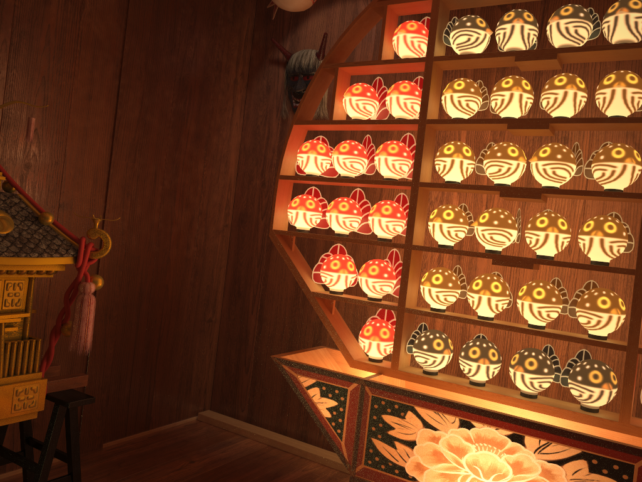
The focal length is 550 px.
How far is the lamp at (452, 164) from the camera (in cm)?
192.0
